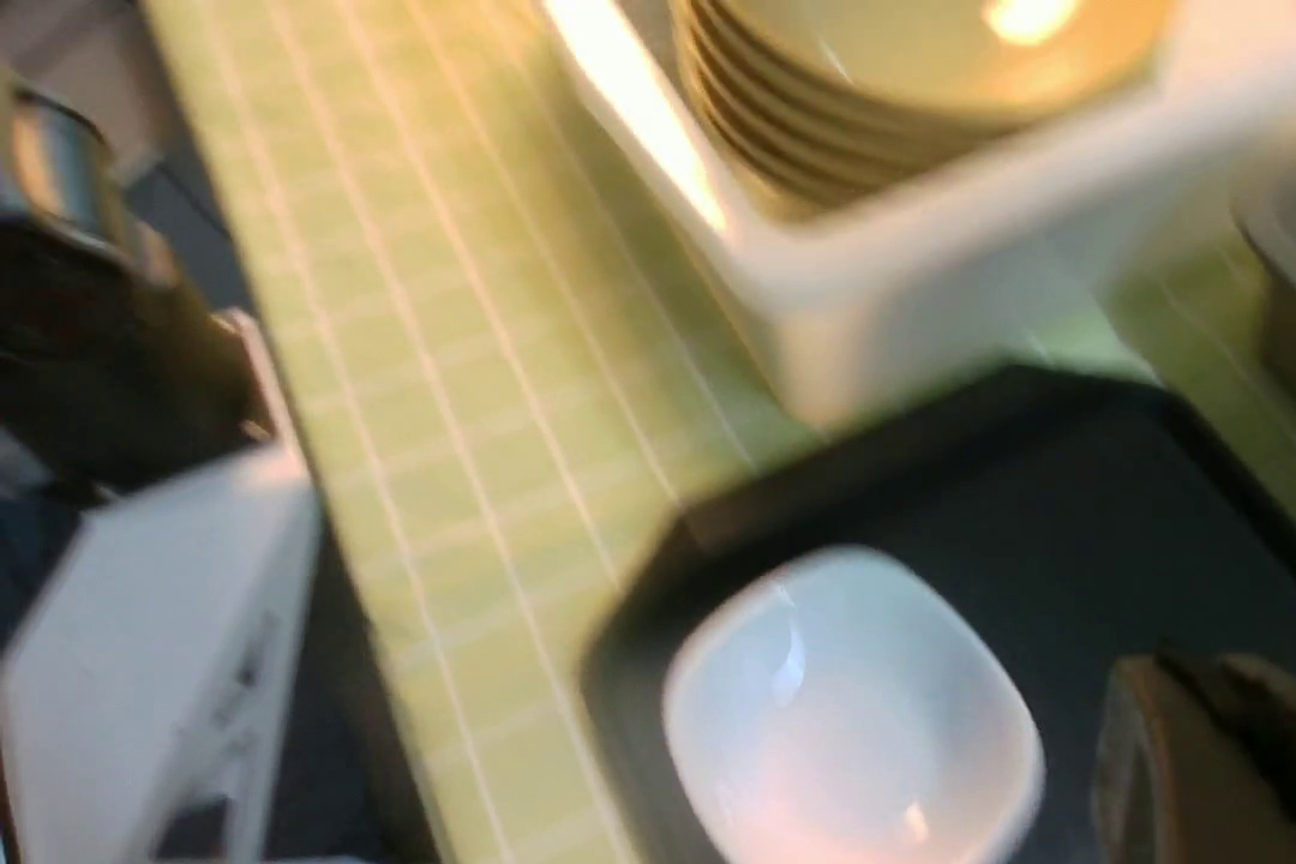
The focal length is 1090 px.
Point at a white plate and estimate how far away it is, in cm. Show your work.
Location: (850, 724)
Endpoints: (664, 705), (1026, 705)
Span in pixels = 1026 - 664 = 362 px
True span: about 13.7 cm
Depth = focal length * true span / span in pixels = 1090 * 13.7 / 362 = 41.3 cm
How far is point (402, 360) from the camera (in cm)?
51.2
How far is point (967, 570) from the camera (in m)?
0.45
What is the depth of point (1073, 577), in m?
0.44
